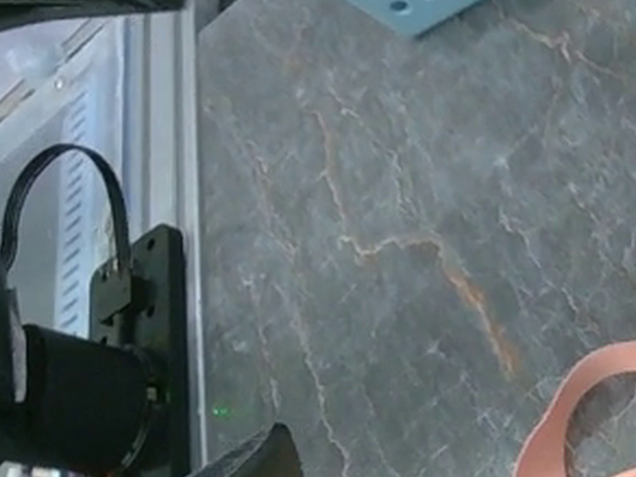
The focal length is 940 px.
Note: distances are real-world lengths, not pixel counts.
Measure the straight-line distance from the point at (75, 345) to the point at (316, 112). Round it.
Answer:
It's about 16 centimetres.
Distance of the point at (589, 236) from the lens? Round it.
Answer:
Estimated at 33 centimetres.
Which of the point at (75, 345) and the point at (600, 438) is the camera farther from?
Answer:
I think the point at (75, 345).
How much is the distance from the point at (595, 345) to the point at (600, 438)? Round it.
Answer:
Roughly 3 centimetres.
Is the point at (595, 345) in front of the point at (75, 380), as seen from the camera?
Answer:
Yep.
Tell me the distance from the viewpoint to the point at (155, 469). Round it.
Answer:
I'd say 45 centimetres.
